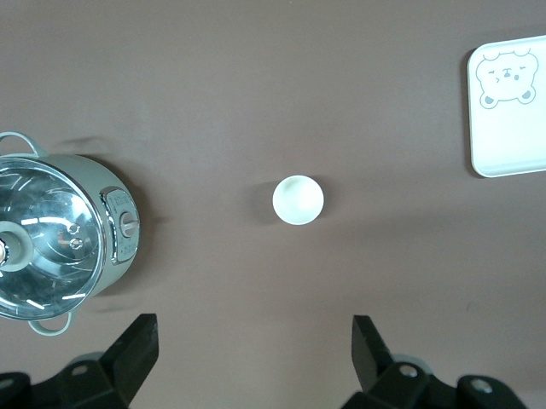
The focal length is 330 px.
- What's the distance to pixel [278, 330] from the camera position?
- Approx. 62.7 cm
- In this picture, how far from the camera is pixel [372, 112]?
- Approx. 56.7 cm
- Looking at this photo, what's the depth of pixel [434, 135]?
- Approx. 57.0 cm
- is pixel [307, 173] further away than 90 cm from cam
Answer yes or no.
- No
- Guess how far pixel [264, 56] is from the lens.
- Approx. 55.7 cm
- Estimate how far from the lens pixel [220, 75] is.
- Approx. 56.2 cm
